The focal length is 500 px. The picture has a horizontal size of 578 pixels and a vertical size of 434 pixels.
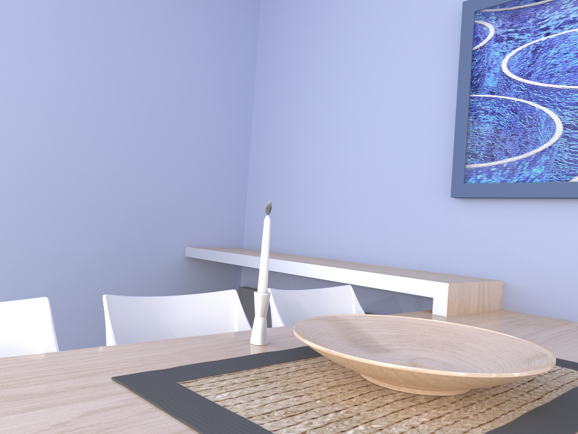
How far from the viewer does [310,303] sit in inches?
75.4

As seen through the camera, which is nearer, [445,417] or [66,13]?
[445,417]

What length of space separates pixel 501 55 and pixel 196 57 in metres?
1.85

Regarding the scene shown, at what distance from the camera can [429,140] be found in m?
2.46

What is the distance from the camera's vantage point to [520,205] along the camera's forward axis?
2.12 meters

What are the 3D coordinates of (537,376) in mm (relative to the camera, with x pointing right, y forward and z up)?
(535, 1077, -343)

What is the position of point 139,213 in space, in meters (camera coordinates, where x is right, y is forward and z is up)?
(-0.88, 2.95, 0.02)

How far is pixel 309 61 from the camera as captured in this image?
10.3 ft

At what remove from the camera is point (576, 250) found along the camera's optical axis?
6.41ft

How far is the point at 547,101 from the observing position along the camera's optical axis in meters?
2.00

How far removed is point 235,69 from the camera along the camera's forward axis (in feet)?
11.1

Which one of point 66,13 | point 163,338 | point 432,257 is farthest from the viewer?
point 66,13

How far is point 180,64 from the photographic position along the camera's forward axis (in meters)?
3.11

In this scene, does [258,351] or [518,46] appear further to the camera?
[518,46]

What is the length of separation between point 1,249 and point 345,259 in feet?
5.79

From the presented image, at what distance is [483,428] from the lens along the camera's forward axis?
75 cm

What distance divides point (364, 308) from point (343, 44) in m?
1.52

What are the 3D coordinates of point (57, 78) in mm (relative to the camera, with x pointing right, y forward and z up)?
(-1212, 2619, 722)

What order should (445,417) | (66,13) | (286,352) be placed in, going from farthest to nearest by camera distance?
(66,13), (286,352), (445,417)

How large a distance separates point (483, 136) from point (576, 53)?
0.46 m

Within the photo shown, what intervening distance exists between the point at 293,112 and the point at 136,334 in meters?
2.10

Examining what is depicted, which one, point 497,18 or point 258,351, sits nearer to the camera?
point 258,351

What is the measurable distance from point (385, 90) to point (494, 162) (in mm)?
786
